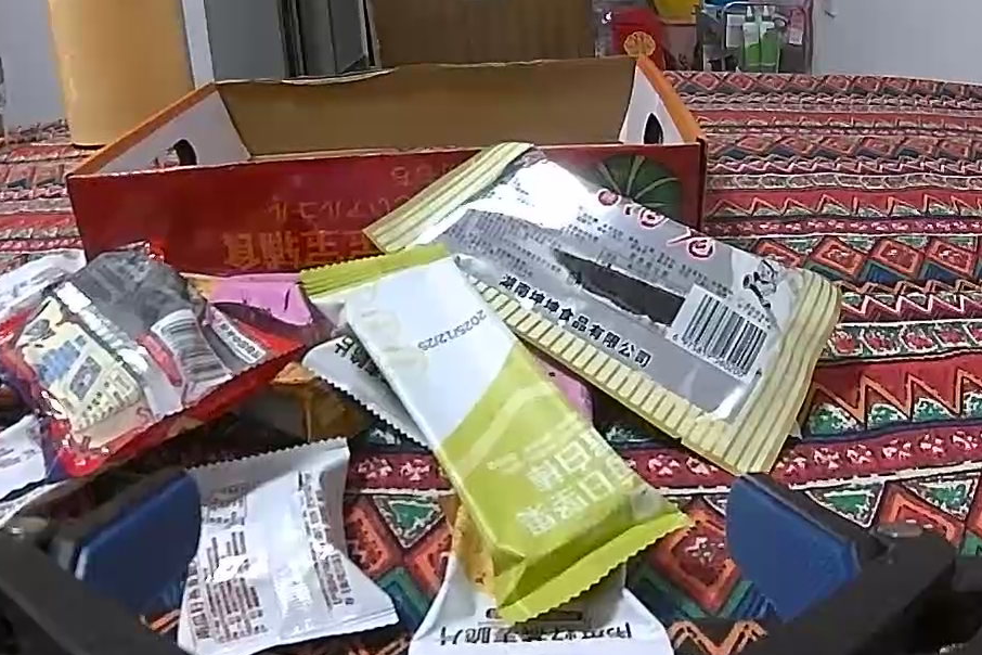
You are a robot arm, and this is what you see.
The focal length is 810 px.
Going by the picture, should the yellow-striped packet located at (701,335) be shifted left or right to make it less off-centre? left
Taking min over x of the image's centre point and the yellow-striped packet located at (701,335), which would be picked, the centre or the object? the centre
